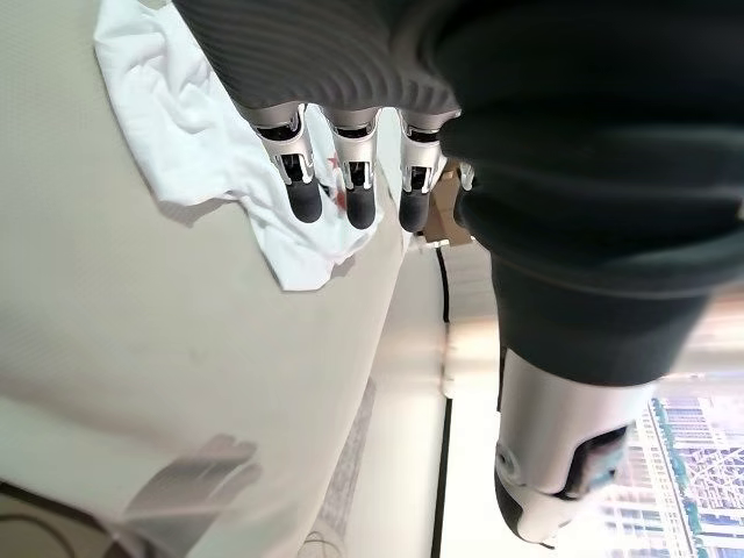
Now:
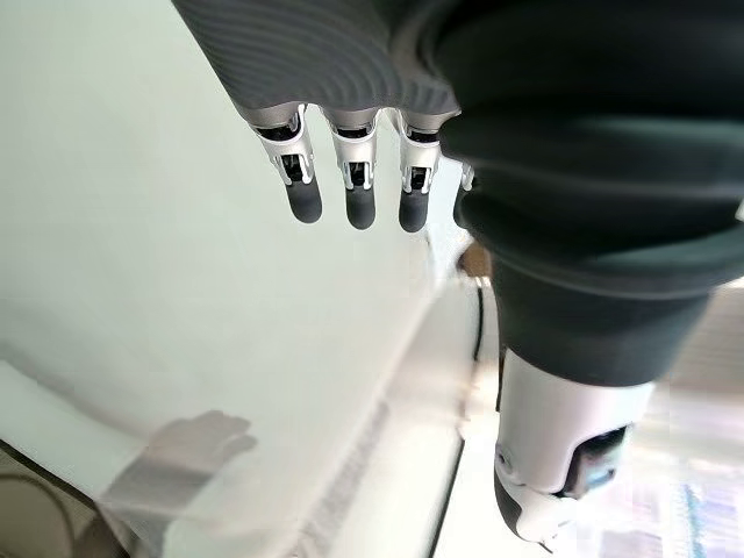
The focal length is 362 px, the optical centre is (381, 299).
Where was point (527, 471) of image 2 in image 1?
on the gripper
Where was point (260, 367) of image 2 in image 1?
[254, 346]
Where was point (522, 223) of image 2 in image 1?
on the gripper
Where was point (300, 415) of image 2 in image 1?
[303, 390]
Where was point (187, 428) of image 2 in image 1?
[188, 422]
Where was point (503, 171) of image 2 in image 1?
on the gripper
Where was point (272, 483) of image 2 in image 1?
[288, 463]
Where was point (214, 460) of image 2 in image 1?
[223, 452]
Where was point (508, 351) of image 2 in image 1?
on the gripper
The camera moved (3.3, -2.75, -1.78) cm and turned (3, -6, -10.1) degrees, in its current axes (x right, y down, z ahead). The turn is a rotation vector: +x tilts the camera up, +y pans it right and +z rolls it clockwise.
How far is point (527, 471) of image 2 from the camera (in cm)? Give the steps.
Same point in image 1: it moves with the camera, so can't triangulate
Depth ≈ 7.9 cm
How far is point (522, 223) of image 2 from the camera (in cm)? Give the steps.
Same point in image 1: it moves with the camera, so can't triangulate
Depth ≈ 6.0 cm
